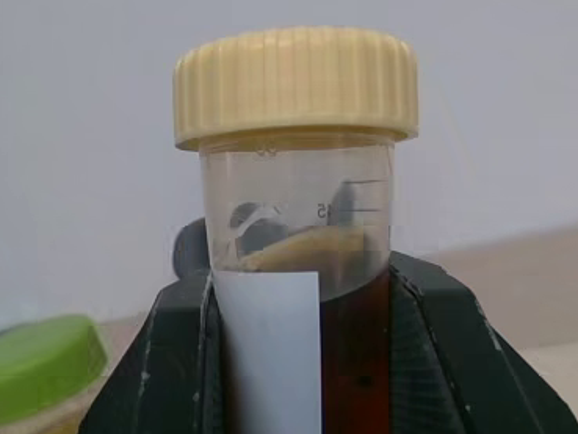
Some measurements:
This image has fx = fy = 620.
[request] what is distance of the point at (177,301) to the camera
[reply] 7.7cm
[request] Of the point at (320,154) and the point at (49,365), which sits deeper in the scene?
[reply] The point at (49,365)
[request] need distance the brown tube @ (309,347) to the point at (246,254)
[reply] 1.4cm
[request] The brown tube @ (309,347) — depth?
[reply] 7.6cm
